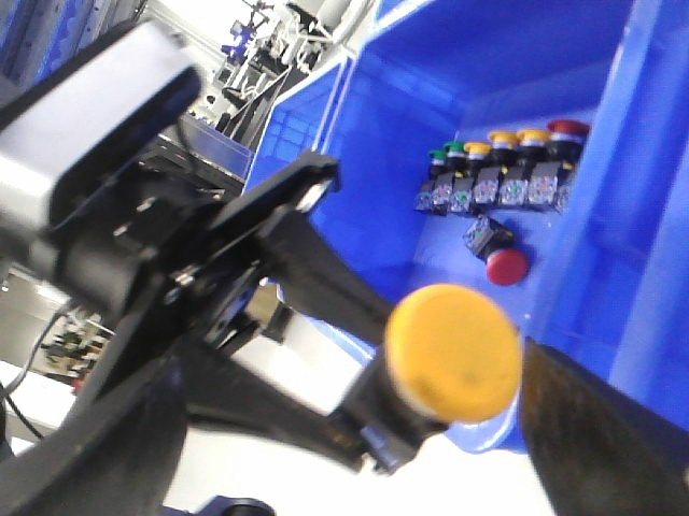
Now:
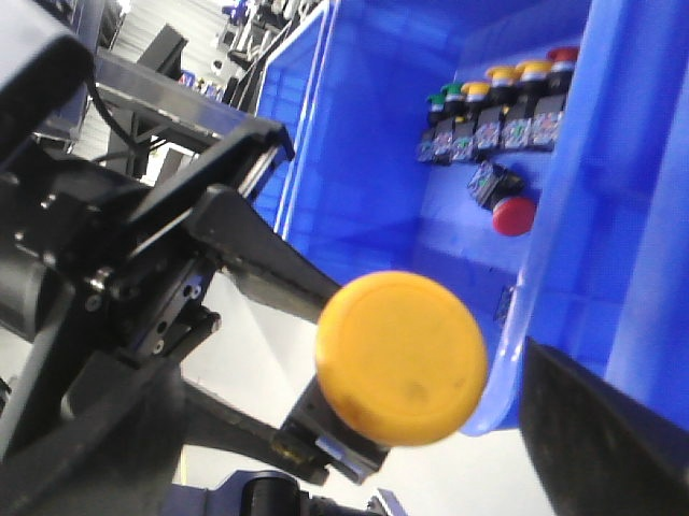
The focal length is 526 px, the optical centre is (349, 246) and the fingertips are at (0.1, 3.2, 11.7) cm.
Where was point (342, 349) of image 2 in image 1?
[414, 340]
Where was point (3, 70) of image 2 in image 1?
[148, 89]
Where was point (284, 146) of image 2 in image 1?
[335, 178]
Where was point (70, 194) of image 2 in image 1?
[168, 198]
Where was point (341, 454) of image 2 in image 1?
[384, 441]
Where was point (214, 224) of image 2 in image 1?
[280, 236]
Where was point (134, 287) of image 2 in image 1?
[214, 283]
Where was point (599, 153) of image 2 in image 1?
[603, 211]
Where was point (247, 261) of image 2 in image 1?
[307, 272]
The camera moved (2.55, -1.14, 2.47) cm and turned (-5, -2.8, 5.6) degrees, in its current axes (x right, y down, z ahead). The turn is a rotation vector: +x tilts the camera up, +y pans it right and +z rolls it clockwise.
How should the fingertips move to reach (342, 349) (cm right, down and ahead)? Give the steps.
Match in image 1: (414, 340)
Lens distortion: small
With the camera's turn undone = (414, 340) rotated by (5, 2.8, -5.6) degrees = (446, 286)
Parallax in x = 446 - 342 = 104 px
Pixels from centre = 446 - 349 = 97 px
Depth = (focal length · move right - pixels from centre · move ahead) / parallax = (526 · 2.55 - 97 · 2.47) / 104 = (1341.3 - 239.59) / 104 = 1101.71 / 104 = 10.6 cm
Right of the camera = (x - centre x) · depth / focal length = (342 - 349) · 10.6 / 526 = -0.1 cm
Down from the camera = (y - centre y) · depth / focal length = (349 - 246) · 10.6 / 526 = 2.1 cm
Offset = (right, down, depth) - fingertips = (-0.1, 2.1, 10.6) - (0.1, 3.2, 11.7) = (-0.2, -1.1, -1.1) cm
Is that point where the fingertips would close? maybe
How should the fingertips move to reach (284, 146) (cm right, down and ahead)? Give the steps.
Match in image 1: (335, 178)
Lens distortion: small
With the camera's turn undone = (335, 178) rotated by (5, 2.8, -5.6) degrees = (352, 131)
Parallax in x = 352 - 284 = 68 px
Pixels from centre = 352 - 349 = 3 px
Depth = (focal length · move right - pixels from centre · move ahead) / parallax = (526 · 2.55 - 3 · 2.47) / 68 = (1341.3 - 7.41) / 68 = 1333.89 / 68 = 19.6 cm
Right of the camera = (x - centre x) · depth / focal length = (284 - 349) · 19.6 / 526 = -2.4 cm
Down from the camera = (y - centre y) · depth / focal length = (146 - 246) · 19.6 / 526 = -3.7 cm
Offset = (right, down, depth) - fingertips = (-2.4, -3.7, 19.6) - (0.1, 3.2, 11.7) = (-2.5, -6.9, 7.9) cm
Is that point where the fingertips would close? no
